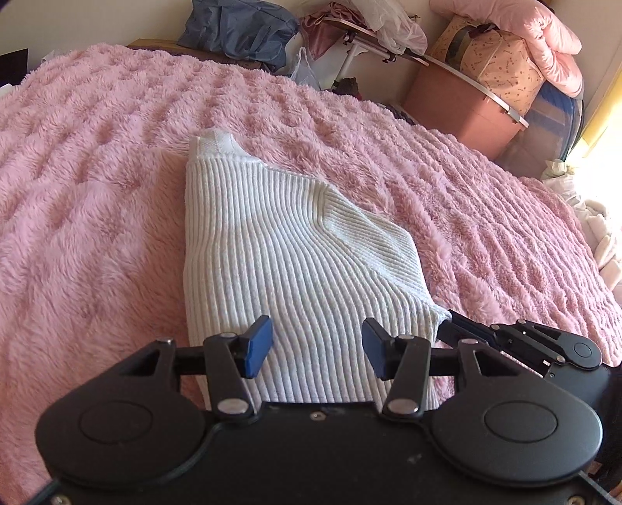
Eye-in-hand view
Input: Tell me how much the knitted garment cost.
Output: Can't tell from the photo.
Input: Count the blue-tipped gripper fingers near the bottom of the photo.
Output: There are two blue-tipped gripper fingers.
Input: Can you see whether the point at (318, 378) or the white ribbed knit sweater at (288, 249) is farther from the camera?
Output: The white ribbed knit sweater at (288, 249).
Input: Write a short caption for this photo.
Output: A robot gripper hovers by a white ribbed garment laid on a fluffy pink bed cover.
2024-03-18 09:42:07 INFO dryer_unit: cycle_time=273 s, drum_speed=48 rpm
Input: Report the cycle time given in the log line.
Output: 273 s
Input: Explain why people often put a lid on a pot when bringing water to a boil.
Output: A lid traps heat and steam, so the water boils sooner and less energy is used.
